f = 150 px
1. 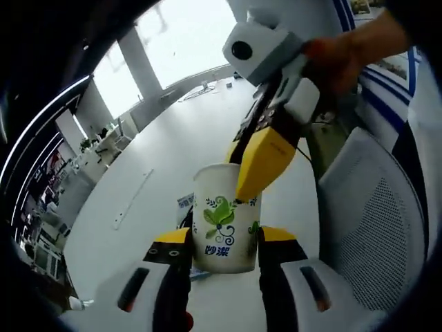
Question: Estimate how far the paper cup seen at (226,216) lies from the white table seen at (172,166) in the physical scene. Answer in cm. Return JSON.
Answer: {"value_cm": 46.8}

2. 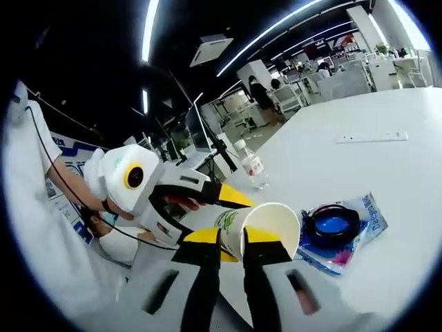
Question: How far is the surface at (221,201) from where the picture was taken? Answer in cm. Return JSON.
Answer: {"value_cm": 16.2}

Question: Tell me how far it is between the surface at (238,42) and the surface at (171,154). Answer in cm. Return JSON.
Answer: {"value_cm": 404.4}

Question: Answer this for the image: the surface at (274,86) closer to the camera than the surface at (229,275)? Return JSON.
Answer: {"value": false}

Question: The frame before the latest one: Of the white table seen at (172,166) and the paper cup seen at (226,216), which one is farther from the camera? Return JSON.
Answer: {"value": "white table"}

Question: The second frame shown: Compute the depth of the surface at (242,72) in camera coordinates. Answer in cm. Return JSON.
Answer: {"value_cm": 486.7}

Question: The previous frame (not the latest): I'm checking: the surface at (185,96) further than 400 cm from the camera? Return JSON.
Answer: {"value": false}

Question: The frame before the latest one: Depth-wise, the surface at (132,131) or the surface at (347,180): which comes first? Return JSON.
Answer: {"value": "surface at (347,180)"}

